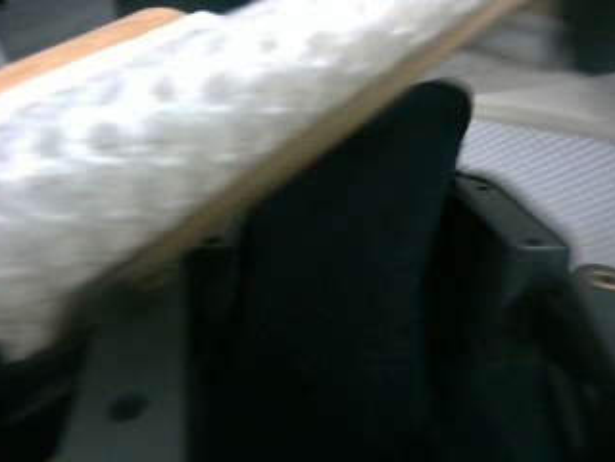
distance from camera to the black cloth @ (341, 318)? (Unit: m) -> 0.081m.
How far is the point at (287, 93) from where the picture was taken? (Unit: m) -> 0.075m.
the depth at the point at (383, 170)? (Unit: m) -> 0.083m.
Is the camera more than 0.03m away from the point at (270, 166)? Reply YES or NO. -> YES.
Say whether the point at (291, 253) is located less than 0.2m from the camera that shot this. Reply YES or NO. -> YES.
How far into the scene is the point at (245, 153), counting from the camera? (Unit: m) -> 0.076m.
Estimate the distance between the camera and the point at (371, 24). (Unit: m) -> 0.076m.
